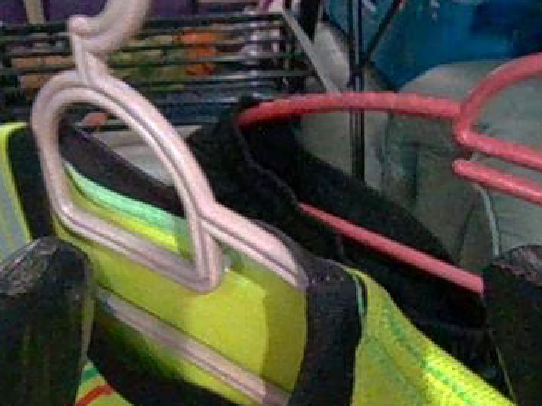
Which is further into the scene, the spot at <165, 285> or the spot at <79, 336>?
the spot at <165, 285>
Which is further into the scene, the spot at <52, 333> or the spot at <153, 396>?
the spot at <153, 396>
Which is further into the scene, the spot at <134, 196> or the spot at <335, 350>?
the spot at <134, 196>
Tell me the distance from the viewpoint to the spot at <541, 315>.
3.3 inches
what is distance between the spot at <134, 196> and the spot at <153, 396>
2.7 inches
